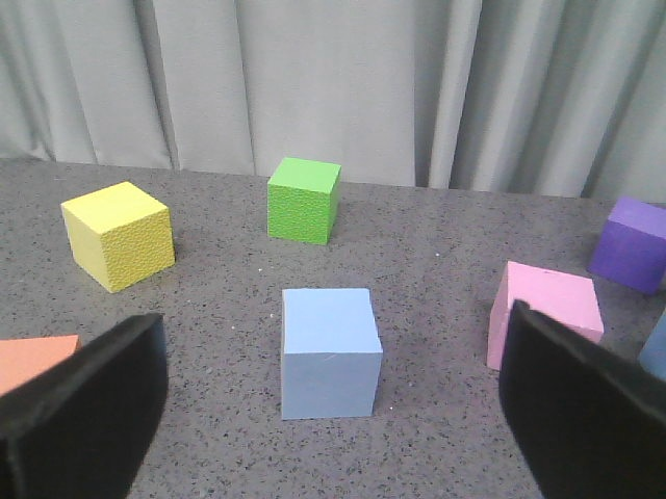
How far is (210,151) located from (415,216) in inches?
9.76

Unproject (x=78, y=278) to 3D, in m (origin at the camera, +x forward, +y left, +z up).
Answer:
(0.435, 0.216, -0.044)

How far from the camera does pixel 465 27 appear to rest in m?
0.525

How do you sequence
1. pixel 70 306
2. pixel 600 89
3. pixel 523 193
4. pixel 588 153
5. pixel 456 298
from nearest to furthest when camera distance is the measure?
pixel 70 306, pixel 456 298, pixel 600 89, pixel 588 153, pixel 523 193

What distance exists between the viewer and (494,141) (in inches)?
23.91

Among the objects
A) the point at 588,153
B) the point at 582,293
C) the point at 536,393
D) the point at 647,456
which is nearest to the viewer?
the point at 647,456

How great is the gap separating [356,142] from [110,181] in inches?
11.07

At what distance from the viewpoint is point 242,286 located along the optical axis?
0.442 m

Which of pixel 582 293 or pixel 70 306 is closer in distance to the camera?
pixel 582 293

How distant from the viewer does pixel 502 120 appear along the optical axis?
1.944 feet

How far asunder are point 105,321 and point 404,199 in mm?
342

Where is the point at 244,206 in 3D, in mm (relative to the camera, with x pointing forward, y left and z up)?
(552, 97, 22)

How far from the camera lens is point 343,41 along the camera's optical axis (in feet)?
1.751

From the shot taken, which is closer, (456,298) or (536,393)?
(536,393)

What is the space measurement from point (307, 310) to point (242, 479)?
10.5 cm

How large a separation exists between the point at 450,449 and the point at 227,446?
0.139m

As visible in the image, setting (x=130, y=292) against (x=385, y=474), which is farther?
(x=130, y=292)

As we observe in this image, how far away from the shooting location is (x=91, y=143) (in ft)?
1.970

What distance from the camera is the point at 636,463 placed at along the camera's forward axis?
67mm

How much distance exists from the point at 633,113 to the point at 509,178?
0.156m

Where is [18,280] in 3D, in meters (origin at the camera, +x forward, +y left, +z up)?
(0.427, 0.262, -0.045)

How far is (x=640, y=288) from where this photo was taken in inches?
18.69

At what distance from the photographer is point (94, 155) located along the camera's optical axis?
60.7 cm
